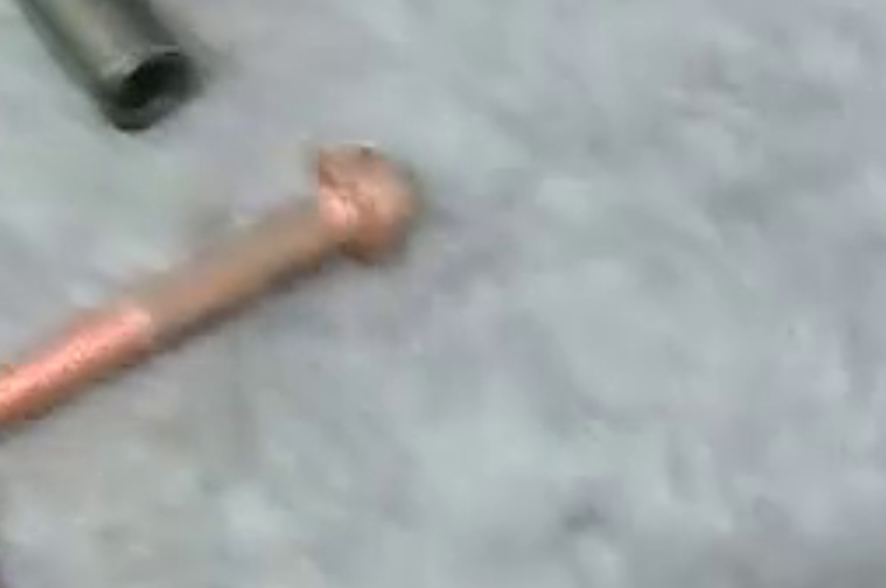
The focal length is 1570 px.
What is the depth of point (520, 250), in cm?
26.2
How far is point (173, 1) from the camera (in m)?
0.275
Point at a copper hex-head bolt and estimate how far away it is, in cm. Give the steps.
Pixel: (358, 215)
Edge pixels: (40, 347), (409, 179)
Apparent size = √((409 − 40)² + (347 − 179)²) = 405 px
True size ≈ 6.2 cm
Depth = focal length × true size / apparent size = 1570 × 6.2 / 405 = 24.0 cm
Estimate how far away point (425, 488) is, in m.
0.242
